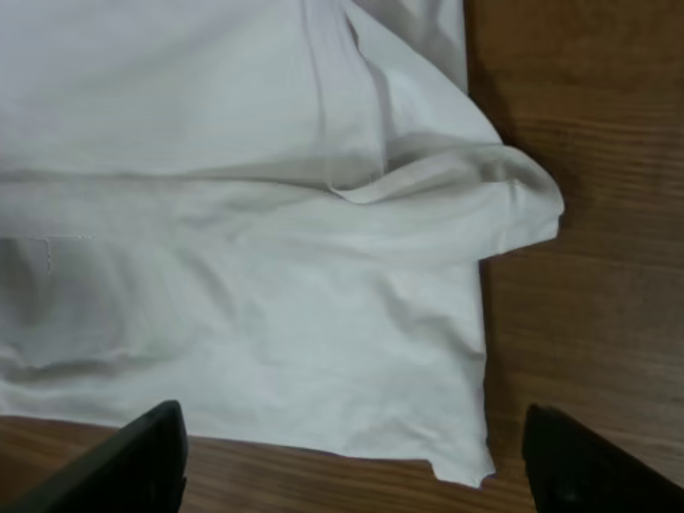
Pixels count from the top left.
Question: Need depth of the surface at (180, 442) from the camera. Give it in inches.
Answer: About 3.7 in

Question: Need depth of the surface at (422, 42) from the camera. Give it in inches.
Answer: About 7.6 in

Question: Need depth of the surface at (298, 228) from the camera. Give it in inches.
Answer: About 9.6 in

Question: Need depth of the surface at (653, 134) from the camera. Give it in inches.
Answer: About 7.0 in

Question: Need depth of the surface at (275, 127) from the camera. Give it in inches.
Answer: About 9.0 in

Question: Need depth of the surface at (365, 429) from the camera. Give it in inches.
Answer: About 10.7 in

